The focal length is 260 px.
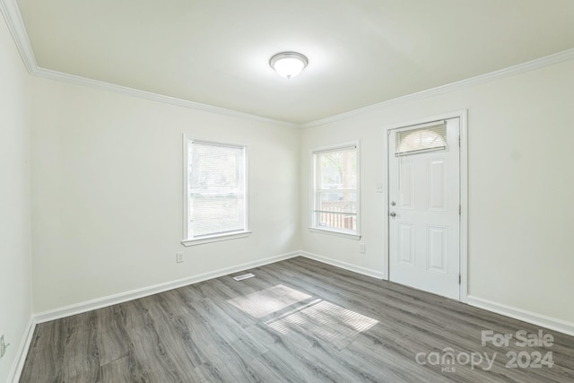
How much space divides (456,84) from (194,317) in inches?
152

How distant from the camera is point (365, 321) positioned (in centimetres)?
260

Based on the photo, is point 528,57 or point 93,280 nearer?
point 528,57

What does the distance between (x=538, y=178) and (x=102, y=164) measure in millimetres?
4545

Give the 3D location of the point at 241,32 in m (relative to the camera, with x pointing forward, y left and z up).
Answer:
(2.01, 0.35, 1.23)

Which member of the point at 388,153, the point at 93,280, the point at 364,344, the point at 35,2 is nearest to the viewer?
the point at 35,2

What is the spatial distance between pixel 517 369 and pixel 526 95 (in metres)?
2.45

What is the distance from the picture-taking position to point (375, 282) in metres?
3.65

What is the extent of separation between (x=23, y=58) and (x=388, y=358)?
393 centimetres

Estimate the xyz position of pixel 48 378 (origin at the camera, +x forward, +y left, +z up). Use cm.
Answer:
(187, 171, -134)

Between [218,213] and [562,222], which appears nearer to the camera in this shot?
[562,222]

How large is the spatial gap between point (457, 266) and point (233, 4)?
3.43m

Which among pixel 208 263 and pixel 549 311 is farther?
pixel 208 263

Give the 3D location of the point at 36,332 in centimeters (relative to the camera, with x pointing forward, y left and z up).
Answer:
(241, 232, -130)

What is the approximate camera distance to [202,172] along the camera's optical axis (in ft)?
12.5

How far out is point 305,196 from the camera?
4.97m

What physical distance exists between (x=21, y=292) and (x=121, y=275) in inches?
38.7

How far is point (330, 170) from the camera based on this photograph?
15.2 ft

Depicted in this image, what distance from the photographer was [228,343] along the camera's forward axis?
224 cm

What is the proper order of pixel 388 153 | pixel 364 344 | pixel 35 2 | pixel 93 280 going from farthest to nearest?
pixel 388 153
pixel 93 280
pixel 364 344
pixel 35 2

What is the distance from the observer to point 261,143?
4426mm

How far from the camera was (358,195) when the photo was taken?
4059 mm

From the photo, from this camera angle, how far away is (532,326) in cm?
250
